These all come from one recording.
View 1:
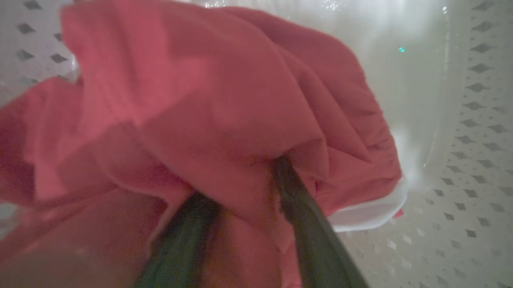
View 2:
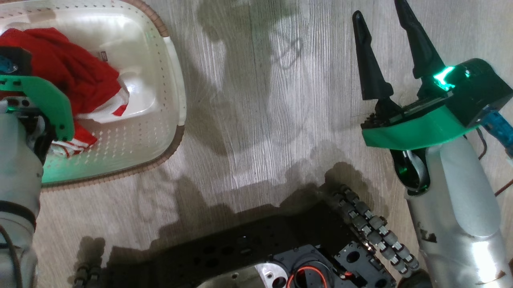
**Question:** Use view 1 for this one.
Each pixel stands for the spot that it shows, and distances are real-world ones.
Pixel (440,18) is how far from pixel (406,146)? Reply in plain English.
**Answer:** Roughly 8.9cm in a straight line.

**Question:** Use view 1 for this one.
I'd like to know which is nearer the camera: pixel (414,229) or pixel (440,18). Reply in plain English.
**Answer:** Pixel (440,18), I think.

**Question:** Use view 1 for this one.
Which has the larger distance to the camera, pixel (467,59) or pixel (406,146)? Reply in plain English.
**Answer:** Pixel (406,146), it's more distant.

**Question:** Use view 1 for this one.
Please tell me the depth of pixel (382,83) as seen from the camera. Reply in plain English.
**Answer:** I'd estimate 14.7cm.

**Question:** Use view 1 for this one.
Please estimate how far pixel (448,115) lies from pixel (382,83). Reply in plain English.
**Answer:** That's roughly 4.7cm.

